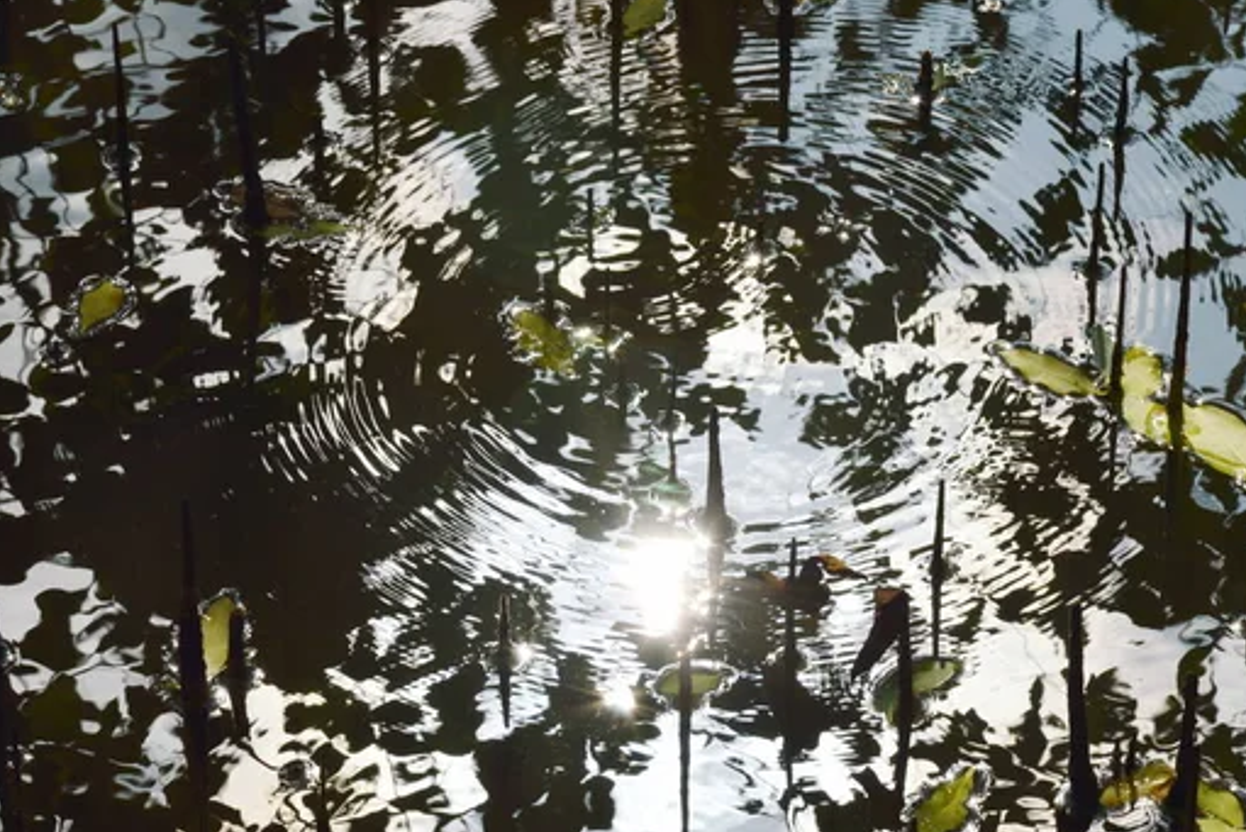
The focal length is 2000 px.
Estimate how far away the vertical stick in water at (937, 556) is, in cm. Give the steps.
Edges: (938, 480), (937, 656)
True span ≈ 29.8 cm
Span in the image = √((938 - 937)² + (656 - 480)²) = 176 px
Depth = focal length × true span / span in the image = 2000 × 29.8 / 176 = 338.6 cm
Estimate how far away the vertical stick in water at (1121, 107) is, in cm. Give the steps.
Edges: (1126, 57), (1119, 147)
True span ≈ 20.2 cm
Span in the image = √((1126 - 1119)² + (147 - 57)²) = 90 px
Depth = focal length × true span / span in the image = 2000 × 20.2 / 90 = 448.9 cm
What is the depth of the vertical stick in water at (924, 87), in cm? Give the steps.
Edges: (923, 51), (925, 123)
True span ≈ 17.6 cm
Span in the image = √((925 - 923)² + (123 - 51)²) = 72 px
Depth = focal length × true span / span in the image = 2000 × 17.6 / 72 = 488.9 cm
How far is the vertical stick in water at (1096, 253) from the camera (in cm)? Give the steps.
Edges: (1102, 162), (1087, 324)
True span ≈ 33.8 cm
Span in the image = √((1102 - 1087)² + (324 - 162)²) = 163 px
Depth = focal length × true span / span in the image = 2000 × 33.8 / 163 = 414.7 cm
